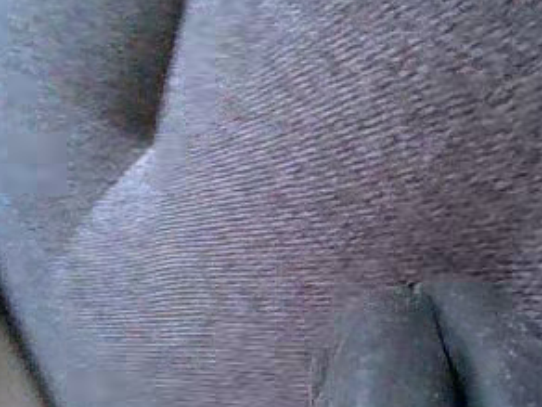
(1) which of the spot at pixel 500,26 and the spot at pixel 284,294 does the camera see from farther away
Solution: spot at pixel 284,294
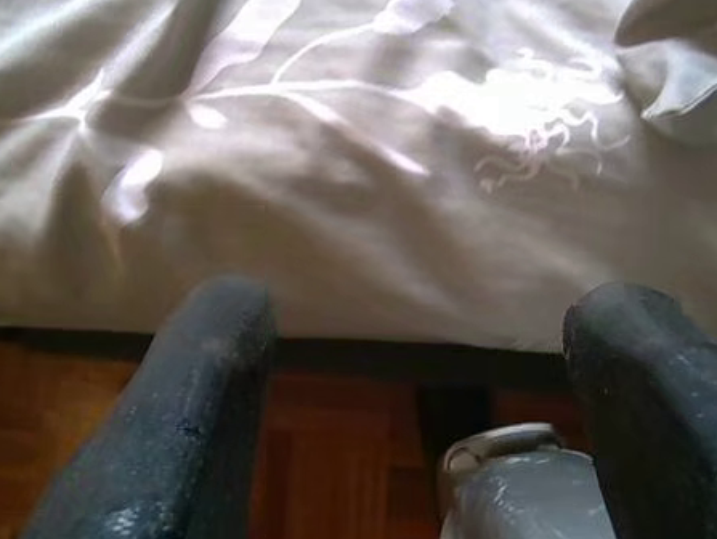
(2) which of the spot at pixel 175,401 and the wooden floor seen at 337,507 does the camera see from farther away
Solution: wooden floor seen at 337,507
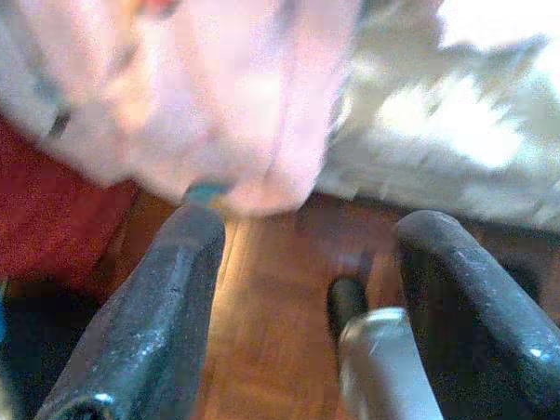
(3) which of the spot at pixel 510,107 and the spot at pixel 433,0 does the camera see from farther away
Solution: spot at pixel 510,107
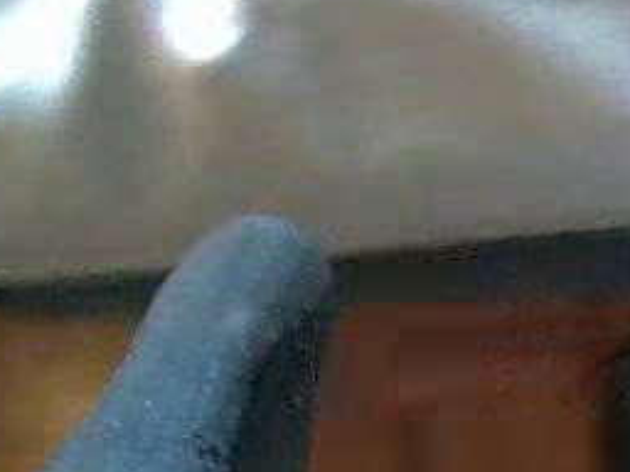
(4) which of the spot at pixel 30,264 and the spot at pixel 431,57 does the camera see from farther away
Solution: spot at pixel 30,264
